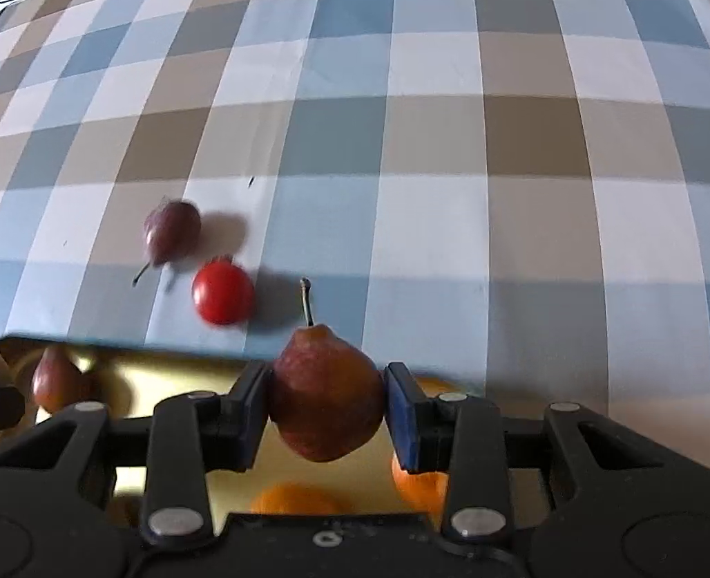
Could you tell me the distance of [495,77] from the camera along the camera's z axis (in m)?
0.316

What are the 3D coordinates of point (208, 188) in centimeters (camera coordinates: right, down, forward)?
(-9.5, -6.5, 32.1)

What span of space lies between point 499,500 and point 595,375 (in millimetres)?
202

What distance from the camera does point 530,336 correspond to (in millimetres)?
252

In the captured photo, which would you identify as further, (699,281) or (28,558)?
(699,281)

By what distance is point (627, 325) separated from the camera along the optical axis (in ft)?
0.799

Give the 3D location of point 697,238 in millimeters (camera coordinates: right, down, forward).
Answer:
(200, -25, 252)

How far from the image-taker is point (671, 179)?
10.54 inches

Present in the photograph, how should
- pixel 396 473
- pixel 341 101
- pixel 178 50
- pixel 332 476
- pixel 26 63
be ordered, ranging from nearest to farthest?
pixel 396 473 < pixel 332 476 < pixel 341 101 < pixel 178 50 < pixel 26 63

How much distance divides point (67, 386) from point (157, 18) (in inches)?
13.77

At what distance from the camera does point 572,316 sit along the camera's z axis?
25.1 cm

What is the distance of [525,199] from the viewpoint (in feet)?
0.919

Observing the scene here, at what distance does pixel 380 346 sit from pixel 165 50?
31.7cm

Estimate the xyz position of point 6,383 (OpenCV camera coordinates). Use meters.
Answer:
(-0.152, 0.045, 0.187)

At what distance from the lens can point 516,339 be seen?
0.252 metres

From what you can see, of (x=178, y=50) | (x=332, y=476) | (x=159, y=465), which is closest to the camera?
(x=159, y=465)

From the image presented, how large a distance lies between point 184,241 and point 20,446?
8.94 inches

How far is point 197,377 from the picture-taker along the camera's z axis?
0.872ft

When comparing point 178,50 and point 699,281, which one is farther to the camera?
point 178,50

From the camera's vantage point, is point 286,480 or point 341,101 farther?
point 341,101

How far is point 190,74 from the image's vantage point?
1.208 feet

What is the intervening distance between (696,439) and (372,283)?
0.195m

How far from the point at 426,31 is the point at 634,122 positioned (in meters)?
0.163
